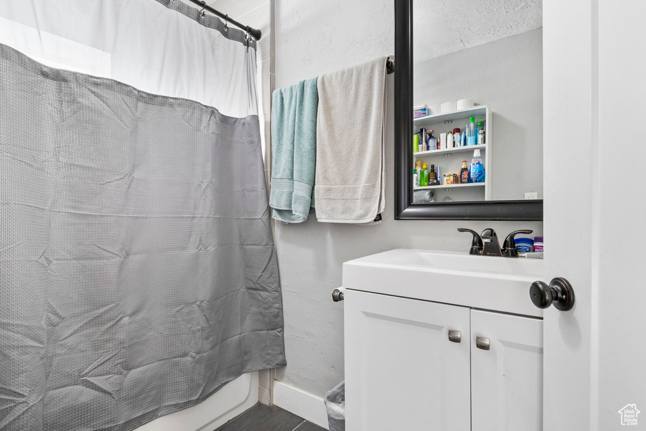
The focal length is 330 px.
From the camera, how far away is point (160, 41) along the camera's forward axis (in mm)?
1329

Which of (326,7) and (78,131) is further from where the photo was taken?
(326,7)

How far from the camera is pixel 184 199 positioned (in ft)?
4.42

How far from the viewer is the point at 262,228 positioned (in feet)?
5.36

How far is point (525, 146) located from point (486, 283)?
578 mm

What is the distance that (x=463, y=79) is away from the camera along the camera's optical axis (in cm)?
118

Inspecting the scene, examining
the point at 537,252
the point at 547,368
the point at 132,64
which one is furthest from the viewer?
the point at 132,64

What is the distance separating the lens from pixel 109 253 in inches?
44.4

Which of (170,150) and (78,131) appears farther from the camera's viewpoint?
(170,150)

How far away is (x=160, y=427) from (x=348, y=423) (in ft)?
2.58

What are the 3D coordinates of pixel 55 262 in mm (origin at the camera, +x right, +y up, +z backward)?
(-826, -144, -1015)

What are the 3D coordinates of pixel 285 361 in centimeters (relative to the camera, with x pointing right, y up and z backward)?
(-19, -74, -166)

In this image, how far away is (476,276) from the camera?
77 cm

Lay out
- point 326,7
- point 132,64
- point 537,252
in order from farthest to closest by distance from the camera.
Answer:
1. point 326,7
2. point 132,64
3. point 537,252

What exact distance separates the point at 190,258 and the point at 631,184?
1342 mm

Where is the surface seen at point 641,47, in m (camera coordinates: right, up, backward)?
(0.45, 0.24, -0.46)

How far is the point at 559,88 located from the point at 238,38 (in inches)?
57.5

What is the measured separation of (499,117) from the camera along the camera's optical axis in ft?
3.65

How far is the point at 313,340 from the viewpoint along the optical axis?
156cm

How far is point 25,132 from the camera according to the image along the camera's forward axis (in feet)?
3.15

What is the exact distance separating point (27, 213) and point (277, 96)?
1.06 m

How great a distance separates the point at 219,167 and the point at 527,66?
48.9 inches
